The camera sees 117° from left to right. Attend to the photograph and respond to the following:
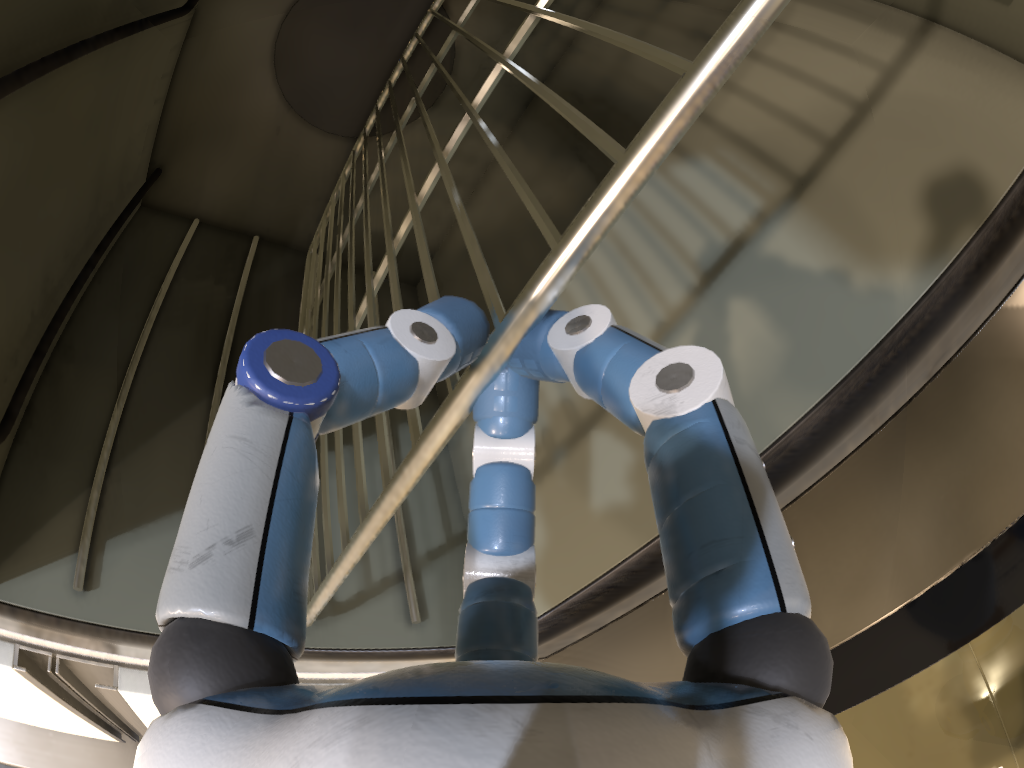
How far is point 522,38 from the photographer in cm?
17.4

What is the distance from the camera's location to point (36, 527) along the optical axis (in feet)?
0.62

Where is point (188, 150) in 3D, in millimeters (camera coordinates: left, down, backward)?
(319, -231, -388)

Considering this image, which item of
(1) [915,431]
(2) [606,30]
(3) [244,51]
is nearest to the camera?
(2) [606,30]

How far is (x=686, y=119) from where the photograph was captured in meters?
0.09

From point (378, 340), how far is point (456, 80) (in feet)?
1.42

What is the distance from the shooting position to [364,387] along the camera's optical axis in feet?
0.29

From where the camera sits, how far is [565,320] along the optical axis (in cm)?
11.7

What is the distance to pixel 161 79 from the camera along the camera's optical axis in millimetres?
305

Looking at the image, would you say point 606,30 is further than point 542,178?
No

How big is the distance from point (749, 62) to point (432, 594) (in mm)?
401

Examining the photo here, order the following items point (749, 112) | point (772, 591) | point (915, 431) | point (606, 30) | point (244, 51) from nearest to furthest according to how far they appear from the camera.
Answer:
1. point (772, 591)
2. point (606, 30)
3. point (915, 431)
4. point (749, 112)
5. point (244, 51)

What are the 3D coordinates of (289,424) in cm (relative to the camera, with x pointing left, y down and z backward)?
(3.3, 0.6, -6.9)

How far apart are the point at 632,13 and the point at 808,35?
0.648ft

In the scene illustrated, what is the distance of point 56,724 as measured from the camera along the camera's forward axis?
35.8cm

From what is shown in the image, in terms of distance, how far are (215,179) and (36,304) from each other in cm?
26.2

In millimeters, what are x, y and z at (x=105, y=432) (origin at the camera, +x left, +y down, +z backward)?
(268, 32, -255)

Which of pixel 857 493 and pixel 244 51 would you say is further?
pixel 244 51

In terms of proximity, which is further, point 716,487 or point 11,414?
point 11,414

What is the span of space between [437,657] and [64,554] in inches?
9.86

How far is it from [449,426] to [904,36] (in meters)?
0.28

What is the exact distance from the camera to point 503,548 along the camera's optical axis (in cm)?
12.0

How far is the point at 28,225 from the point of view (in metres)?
0.17
